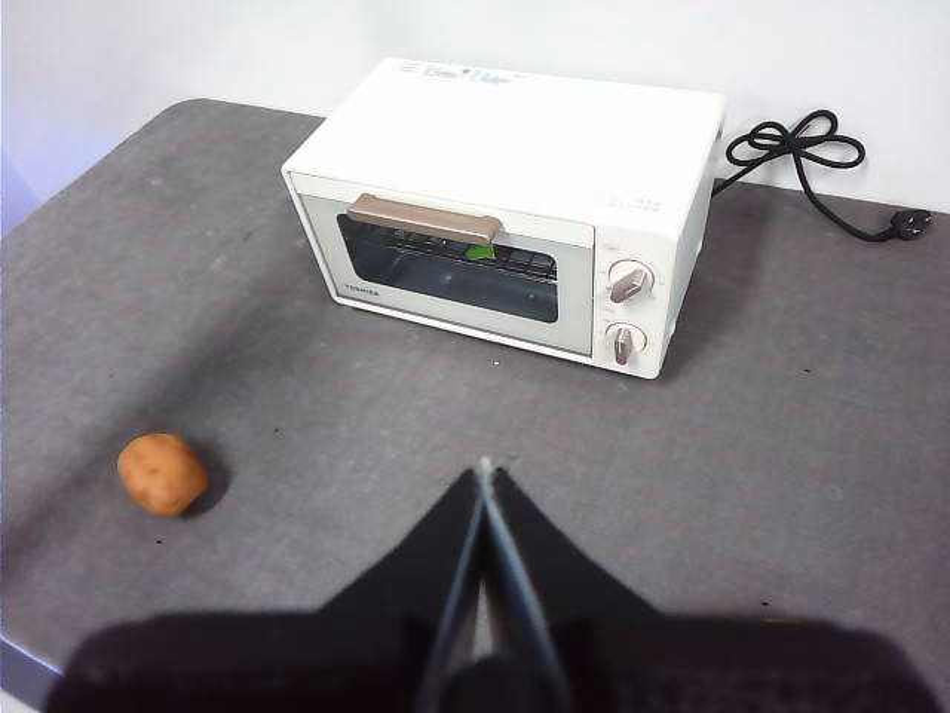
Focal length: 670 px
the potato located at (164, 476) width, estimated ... 3 inches
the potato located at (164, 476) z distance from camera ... 23 inches
